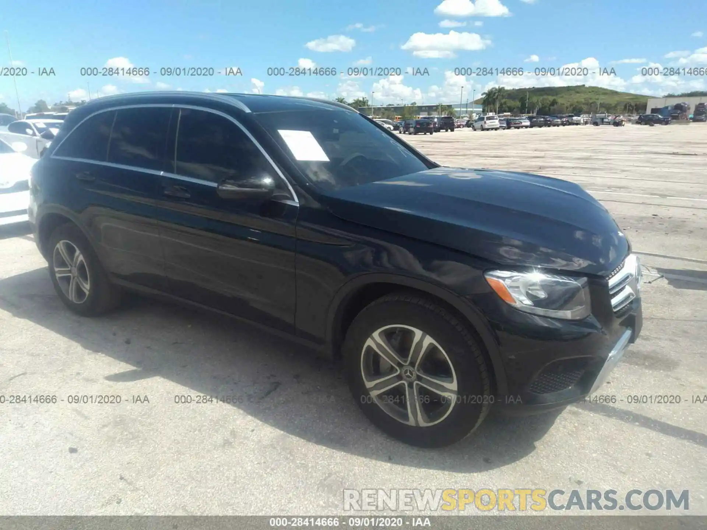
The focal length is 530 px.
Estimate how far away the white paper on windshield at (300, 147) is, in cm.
328.7
